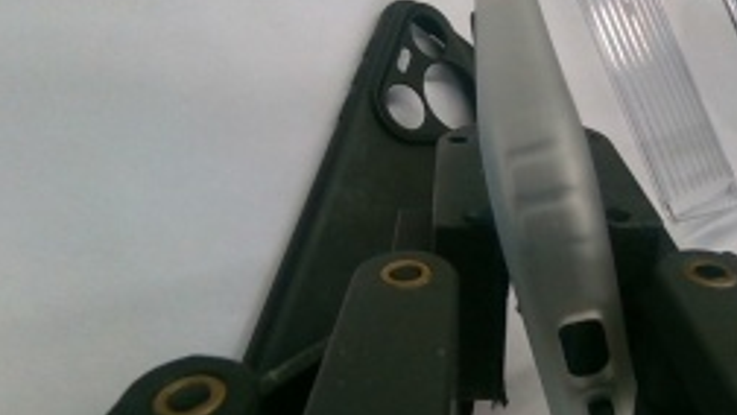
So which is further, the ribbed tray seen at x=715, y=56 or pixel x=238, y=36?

ribbed tray seen at x=715, y=56

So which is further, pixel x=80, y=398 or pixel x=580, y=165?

pixel x=80, y=398

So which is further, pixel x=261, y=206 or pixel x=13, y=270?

pixel x=261, y=206

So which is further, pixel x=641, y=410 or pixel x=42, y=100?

pixel x=42, y=100

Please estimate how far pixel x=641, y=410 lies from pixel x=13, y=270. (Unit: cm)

14.3

